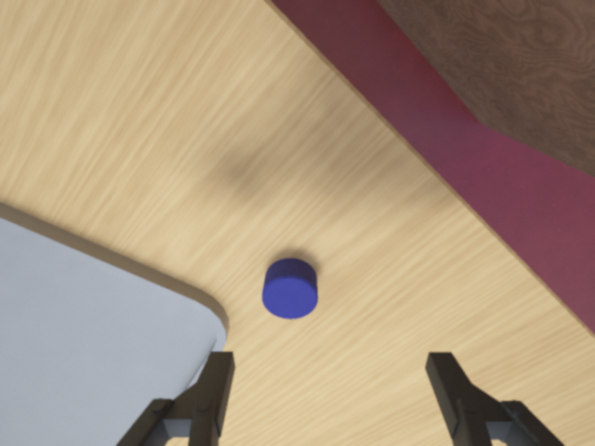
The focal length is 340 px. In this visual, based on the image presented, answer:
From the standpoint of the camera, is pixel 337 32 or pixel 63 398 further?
pixel 337 32

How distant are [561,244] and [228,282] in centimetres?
139.4

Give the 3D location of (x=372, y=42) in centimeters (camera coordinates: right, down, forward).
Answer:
(20.3, -49.0, 90.9)

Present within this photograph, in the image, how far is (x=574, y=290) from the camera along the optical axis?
51.01 inches

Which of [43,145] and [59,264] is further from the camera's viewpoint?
[59,264]

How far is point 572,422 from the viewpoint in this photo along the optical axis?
0.937ft

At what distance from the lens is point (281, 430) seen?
0.987 feet

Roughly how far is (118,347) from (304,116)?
0.215m

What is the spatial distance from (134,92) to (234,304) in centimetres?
14.2

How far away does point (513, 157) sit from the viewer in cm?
105.2

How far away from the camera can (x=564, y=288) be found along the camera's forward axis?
1.292 metres

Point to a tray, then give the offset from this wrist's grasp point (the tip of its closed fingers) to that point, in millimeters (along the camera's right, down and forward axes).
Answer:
[90, 336], offset (-164, 27, 109)

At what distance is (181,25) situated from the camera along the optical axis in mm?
152

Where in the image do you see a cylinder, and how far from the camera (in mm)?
(290, 289), 197 mm

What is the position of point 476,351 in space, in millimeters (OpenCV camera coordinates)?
(132, 95, 247)

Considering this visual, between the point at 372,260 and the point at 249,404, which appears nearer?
the point at 372,260

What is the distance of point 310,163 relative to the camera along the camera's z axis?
0.594ft

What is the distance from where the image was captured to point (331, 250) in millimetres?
208

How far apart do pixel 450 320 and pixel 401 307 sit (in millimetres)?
37
